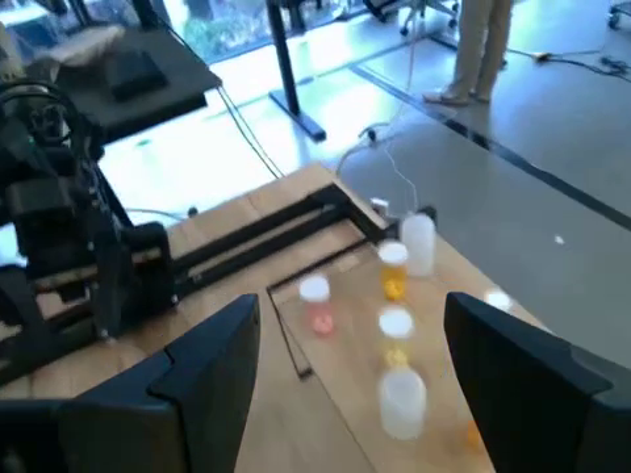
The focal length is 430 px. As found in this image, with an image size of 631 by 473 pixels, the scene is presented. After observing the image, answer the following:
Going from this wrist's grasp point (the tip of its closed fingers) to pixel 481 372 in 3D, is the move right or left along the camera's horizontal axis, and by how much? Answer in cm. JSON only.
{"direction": "right", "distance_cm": 2.3}

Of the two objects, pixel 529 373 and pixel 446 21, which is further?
pixel 446 21

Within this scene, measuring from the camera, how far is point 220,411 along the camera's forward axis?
0.244ft

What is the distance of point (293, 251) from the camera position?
27.39 inches

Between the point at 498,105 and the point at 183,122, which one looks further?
the point at 183,122

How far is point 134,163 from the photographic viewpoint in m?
2.592

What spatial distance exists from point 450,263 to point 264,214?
40.3 cm

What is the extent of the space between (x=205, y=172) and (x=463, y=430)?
227.1 cm

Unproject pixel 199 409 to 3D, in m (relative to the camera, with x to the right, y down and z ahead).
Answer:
(-0.018, 0.026, 0.065)

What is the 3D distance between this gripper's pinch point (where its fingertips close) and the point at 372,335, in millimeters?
300

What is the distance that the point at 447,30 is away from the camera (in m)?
3.331

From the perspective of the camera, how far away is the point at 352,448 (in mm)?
467

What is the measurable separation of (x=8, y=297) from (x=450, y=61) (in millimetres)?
3177

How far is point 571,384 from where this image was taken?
6.1 centimetres

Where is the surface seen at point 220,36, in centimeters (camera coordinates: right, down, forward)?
(-74.5, -156.5, 331.8)

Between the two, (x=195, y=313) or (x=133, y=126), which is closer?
(x=195, y=313)

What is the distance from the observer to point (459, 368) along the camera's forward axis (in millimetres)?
97

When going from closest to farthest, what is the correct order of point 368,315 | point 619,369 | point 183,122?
point 619,369, point 368,315, point 183,122

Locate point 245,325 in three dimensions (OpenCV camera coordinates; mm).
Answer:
(-14, 18, 88)

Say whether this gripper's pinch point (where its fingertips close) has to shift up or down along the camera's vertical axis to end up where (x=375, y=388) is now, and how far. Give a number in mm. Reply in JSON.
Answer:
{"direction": "down", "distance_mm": 110}

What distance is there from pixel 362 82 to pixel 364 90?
0.116 meters

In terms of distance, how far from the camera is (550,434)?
2.59 inches

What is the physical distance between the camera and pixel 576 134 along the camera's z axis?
86.98 inches

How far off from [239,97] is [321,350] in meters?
2.867

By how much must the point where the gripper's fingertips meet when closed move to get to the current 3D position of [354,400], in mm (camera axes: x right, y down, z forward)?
(21, 118, 246)

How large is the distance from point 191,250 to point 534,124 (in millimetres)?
2230

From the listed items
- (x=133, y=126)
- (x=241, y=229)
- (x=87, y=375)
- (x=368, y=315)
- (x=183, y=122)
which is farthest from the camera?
(x=183, y=122)
